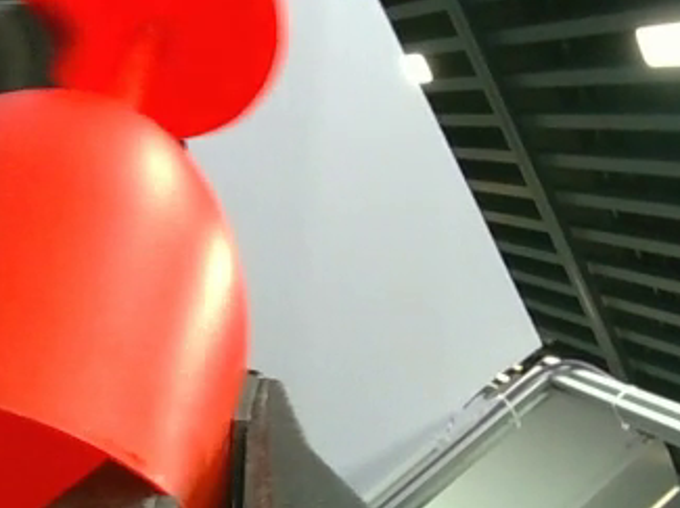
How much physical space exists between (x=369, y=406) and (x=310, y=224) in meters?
0.219

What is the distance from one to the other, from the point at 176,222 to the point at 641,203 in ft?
8.578

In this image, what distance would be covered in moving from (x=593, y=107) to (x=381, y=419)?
6.080 feet

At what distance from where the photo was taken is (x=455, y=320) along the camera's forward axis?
3.110ft

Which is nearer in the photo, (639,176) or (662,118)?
(662,118)

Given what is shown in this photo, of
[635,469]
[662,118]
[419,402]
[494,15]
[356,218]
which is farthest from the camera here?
[635,469]

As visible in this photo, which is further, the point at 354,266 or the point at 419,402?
the point at 419,402

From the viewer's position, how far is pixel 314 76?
83.2 centimetres

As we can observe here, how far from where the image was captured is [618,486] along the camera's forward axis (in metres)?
3.126

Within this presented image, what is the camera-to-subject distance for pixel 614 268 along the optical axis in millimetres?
2874

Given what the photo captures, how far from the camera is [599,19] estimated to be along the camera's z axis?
2.238 meters

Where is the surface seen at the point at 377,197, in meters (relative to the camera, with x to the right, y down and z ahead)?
(0.038, -0.059, 0.881)

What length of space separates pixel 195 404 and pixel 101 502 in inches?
0.83

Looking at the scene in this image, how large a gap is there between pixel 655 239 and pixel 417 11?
1.062m

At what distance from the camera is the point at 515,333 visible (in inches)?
38.95

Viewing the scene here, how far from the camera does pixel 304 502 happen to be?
86mm

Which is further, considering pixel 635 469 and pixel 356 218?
pixel 635 469

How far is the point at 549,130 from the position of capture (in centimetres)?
276.4

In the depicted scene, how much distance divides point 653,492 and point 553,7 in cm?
189.1

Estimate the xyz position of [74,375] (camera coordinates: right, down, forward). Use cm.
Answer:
(-3.0, 1.4, 9.1)

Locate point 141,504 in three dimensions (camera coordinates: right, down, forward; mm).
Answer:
(-21, 27, 84)

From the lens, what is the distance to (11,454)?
0.406 feet

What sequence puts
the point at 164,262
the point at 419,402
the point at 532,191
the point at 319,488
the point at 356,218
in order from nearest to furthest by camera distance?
the point at 319,488 < the point at 164,262 < the point at 356,218 < the point at 419,402 < the point at 532,191
